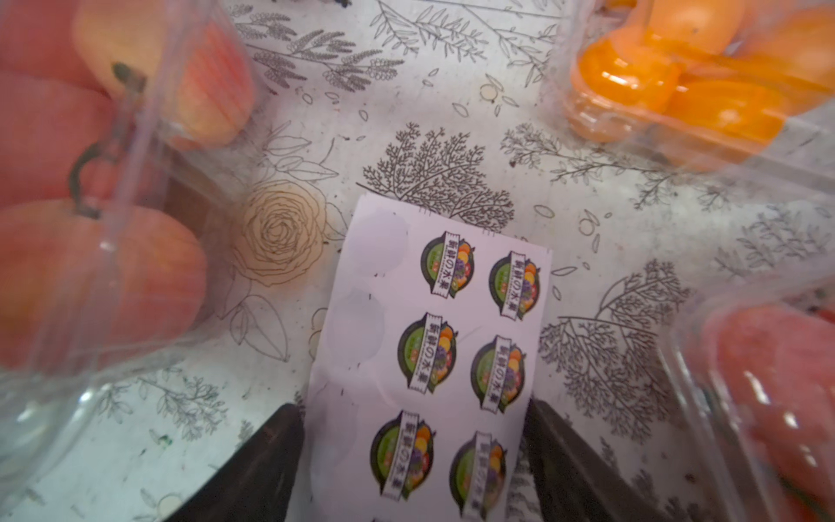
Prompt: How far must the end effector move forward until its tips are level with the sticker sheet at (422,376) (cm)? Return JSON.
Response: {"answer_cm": 1.1}

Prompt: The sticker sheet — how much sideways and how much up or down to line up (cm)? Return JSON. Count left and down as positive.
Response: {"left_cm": -0.3, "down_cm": -0.8}

